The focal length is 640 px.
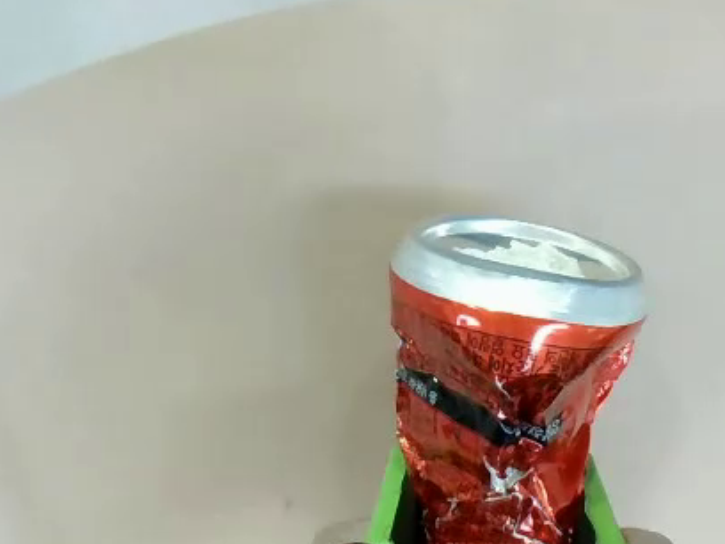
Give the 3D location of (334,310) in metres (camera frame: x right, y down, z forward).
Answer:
(-0.008, 0.011, 0.188)

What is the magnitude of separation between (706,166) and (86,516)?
23.9 cm

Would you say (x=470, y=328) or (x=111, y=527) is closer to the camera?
(x=470, y=328)

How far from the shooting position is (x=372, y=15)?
0.169m

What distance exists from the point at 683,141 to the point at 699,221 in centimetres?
2.6

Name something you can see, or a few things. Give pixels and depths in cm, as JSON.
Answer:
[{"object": "red can", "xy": [500, 434], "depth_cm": 11.7}]

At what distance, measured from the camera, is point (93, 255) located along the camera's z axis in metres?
0.184

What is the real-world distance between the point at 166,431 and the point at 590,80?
0.551 feet

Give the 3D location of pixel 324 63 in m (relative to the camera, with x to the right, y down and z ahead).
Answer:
(-0.011, -0.058, 0.173)

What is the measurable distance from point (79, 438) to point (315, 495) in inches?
3.24

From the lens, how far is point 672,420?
0.196 metres

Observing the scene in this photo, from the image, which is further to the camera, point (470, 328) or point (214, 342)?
point (214, 342)

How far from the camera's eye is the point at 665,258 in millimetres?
184

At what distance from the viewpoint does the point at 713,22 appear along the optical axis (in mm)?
167

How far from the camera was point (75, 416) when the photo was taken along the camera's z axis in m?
0.196

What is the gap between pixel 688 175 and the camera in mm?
178

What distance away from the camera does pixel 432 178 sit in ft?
0.590

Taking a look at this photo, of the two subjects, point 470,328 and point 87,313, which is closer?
point 470,328
